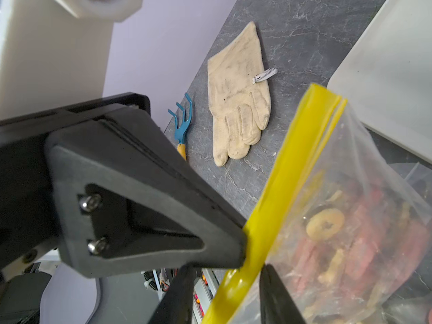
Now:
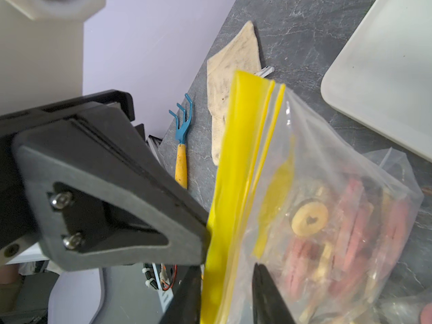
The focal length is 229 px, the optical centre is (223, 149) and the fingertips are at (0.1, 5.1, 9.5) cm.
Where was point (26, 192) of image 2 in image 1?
[54, 194]
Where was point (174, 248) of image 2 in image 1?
[210, 251]
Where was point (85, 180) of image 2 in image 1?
[120, 182]
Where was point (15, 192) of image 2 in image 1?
[42, 193]
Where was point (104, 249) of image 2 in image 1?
[131, 254]
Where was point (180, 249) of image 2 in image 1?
[217, 252]
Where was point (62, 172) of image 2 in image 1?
[97, 173]
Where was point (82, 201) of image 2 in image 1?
[109, 204]
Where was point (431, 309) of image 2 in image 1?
out of view
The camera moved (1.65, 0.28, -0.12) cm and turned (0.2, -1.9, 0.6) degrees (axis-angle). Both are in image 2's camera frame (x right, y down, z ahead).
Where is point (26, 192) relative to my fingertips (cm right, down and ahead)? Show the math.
In image 1: (54, 194)
Lens distortion: small
With the camera's turn undone = (54, 194) rotated by (-0.2, 1.9, -0.6) degrees = (66, 195)
Disparity in x = 66 - 26 = 40 px
Pixels from centre = 66 - 223 = -157 px
Depth = (focal length * move right - pixels from centre * move ahead) / disparity = (229 * 1.65 - (-157) * (-0.12)) / 40 = (377.85 - 18.84) / 40 = 359.01 / 40 = 9.0 cm
Right of the camera = (x - centre x) * depth / focal length = (26 - 223) * 9.0 / 229 = -7.7 cm
Down from the camera = (y - centre y) * depth / focal length = (192 - 149) * 9.0 / 229 = 1.7 cm
Offset = (right, down, depth) - fingertips = (-7.7, 1.7, 9.0) - (0.1, 5.1, 9.5) = (-7.8, -3.4, -0.5) cm
Between the fingers? no
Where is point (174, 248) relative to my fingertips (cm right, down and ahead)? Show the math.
In image 1: (210, 251)
Lens distortion: small
With the camera's turn undone = (210, 251) rotated by (-0.2, 1.9, -0.6) degrees = (219, 252)
Disparity in x = 219 - 174 = 45 px
Pixels from centre = 219 - 223 = -4 px
Depth = (focal length * move right - pixels from centre * move ahead) / disparity = (229 * 1.65 - (-4) * (-0.12)) / 45 = (377.85 - 0.48) / 45 = 377.37 / 45 = 8.4 cm
Right of the camera ≈ -1.8 cm
Down from the camera ≈ 3.4 cm
Offset = (right, down, depth) - fingertips = (-1.8, 3.4, 8.4) - (0.1, 5.1, 9.5) = (-1.9, -1.7, -1.1) cm
Between the fingers? no
